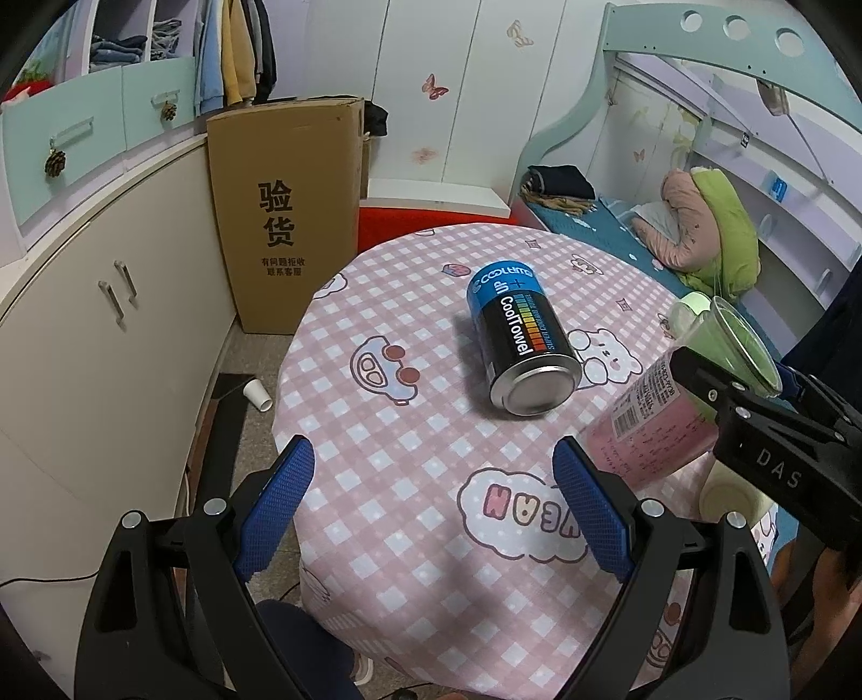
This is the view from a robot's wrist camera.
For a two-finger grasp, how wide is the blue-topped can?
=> 5.8 cm
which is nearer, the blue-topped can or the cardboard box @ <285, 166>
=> the blue-topped can
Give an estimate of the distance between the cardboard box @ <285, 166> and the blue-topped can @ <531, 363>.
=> 90.2 cm
